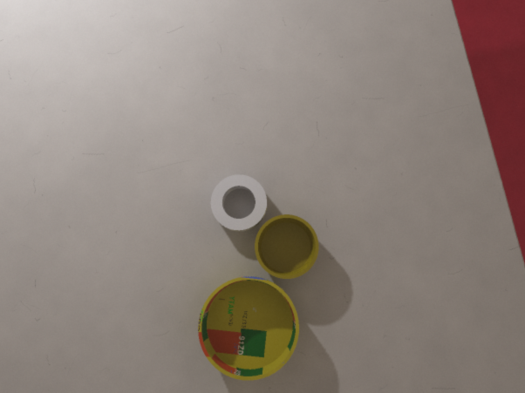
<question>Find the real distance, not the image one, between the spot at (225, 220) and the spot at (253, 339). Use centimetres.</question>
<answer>about 11.7 centimetres</answer>
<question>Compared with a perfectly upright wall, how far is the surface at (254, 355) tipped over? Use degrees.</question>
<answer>about 90°</answer>
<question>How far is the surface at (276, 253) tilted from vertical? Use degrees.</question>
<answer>about 90°</answer>
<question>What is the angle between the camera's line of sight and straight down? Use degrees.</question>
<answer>about 7°</answer>
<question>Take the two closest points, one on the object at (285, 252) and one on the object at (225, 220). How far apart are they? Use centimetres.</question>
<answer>about 0.6 centimetres</answer>
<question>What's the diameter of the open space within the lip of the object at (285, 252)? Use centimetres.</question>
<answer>about 5.4 centimetres</answer>
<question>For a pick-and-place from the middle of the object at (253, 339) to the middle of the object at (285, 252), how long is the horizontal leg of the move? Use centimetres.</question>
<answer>about 8.1 centimetres</answer>
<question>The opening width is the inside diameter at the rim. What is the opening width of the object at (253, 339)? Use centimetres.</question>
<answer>about 8.5 centimetres</answer>
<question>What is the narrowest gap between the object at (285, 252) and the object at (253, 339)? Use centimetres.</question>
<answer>about 0.6 centimetres</answer>
